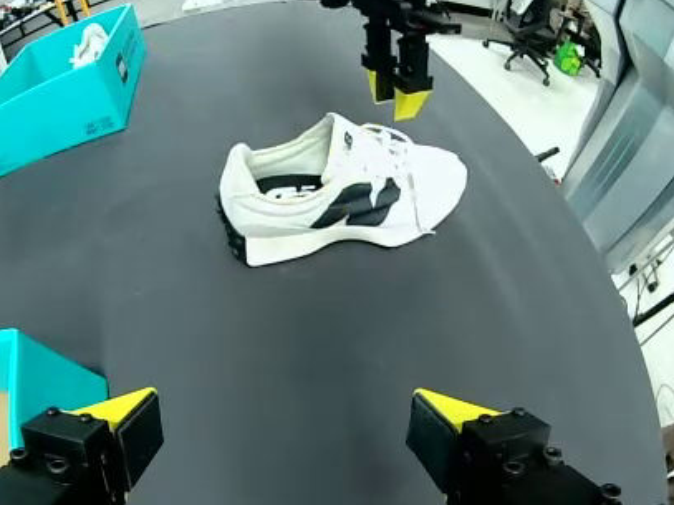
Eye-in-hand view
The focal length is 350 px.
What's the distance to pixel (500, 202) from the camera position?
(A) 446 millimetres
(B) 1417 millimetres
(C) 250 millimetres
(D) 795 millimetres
A
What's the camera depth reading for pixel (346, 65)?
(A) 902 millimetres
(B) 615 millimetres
B
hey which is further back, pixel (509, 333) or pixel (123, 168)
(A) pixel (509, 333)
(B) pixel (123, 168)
B
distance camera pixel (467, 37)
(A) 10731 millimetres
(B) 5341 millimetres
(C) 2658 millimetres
C
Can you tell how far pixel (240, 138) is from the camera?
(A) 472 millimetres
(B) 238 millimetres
A
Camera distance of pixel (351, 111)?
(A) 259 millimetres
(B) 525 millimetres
B
